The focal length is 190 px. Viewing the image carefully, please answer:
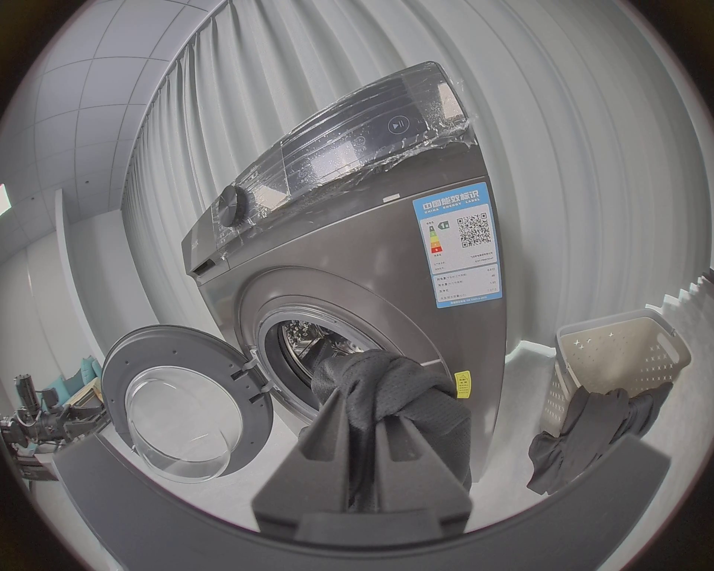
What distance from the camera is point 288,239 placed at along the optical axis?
228 mm

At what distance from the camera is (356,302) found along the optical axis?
0.238 m

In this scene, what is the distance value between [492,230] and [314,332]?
67.3cm

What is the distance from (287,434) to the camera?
27.81 inches

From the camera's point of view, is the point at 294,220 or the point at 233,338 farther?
the point at 233,338

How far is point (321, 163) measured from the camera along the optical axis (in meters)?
0.171

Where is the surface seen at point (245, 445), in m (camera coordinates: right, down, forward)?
(-0.297, 0.425, 0.374)

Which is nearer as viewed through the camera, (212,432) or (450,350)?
(450,350)

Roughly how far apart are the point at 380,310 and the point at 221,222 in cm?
26.2

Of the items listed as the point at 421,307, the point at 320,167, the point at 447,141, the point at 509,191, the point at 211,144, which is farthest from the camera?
the point at 211,144

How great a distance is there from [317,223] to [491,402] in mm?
327

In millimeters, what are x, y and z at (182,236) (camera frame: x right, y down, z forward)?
(-1399, -389, 1178)

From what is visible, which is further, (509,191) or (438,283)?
(509,191)

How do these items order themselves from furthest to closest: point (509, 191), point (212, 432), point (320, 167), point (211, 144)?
point (211, 144), point (509, 191), point (212, 432), point (320, 167)

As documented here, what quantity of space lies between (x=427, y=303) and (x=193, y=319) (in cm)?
223.4

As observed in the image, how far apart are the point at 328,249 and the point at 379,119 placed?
0.465 feet

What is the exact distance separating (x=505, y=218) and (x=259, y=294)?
743mm

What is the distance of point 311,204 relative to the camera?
0.195 m

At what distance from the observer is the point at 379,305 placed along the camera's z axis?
224 mm

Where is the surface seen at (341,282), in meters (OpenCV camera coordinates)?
(-0.019, -0.004, 0.230)

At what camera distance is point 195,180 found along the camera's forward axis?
92.0 cm

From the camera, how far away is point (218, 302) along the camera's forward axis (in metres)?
0.376

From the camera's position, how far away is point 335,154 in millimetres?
163
